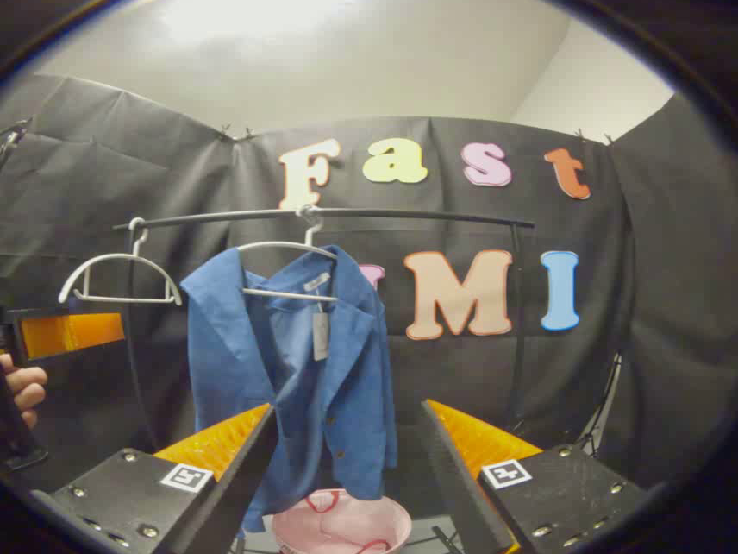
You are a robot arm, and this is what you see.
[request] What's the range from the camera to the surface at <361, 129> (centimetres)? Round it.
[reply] 102 cm
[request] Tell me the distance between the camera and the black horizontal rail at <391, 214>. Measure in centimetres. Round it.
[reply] 52 cm
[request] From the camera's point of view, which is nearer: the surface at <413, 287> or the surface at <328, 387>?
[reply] The surface at <328, 387>
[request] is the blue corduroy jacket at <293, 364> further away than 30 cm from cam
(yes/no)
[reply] Yes
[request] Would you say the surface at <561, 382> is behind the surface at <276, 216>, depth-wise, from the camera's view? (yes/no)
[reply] Yes
